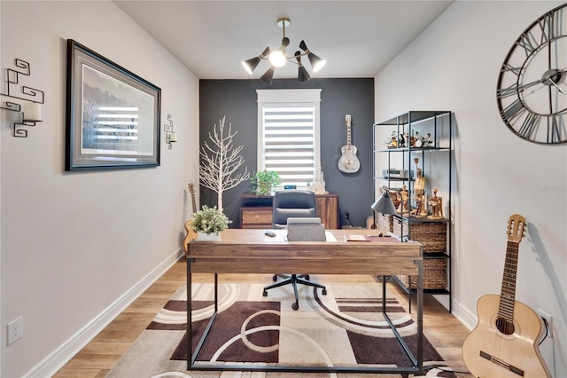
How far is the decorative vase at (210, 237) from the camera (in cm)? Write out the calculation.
Edge pixels: (197, 236), (220, 237)
Physical size ~ 16.0 cm
Size in the image = sqrt((220 - 197)**2 + (237 - 236)**2) = 23 px
Focal length ~ 300 px
Distance from the camera = focal length * physical size / size in the image = 300 * 16.0 / 23 = 208.7 cm
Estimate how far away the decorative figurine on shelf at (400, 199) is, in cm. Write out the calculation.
Edge pixels: (397, 187), (405, 214)
Physical size ~ 29.2 cm
Size in the image = sqrt((405 - 397)**2 + (214 - 187)**2) = 28 px
Distance from the camera = focal length * physical size / size in the image = 300 * 29.2 / 28 = 312.9 cm
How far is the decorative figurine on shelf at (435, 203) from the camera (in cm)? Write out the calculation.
Edge pixels: (435, 188), (436, 219)
Physical size ~ 29.0 cm
Size in the image = sqrt((436 - 435)**2 + (219 - 188)**2) = 31 px
Distance from the camera = focal length * physical size / size in the image = 300 * 29.0 / 31 = 280.6 cm
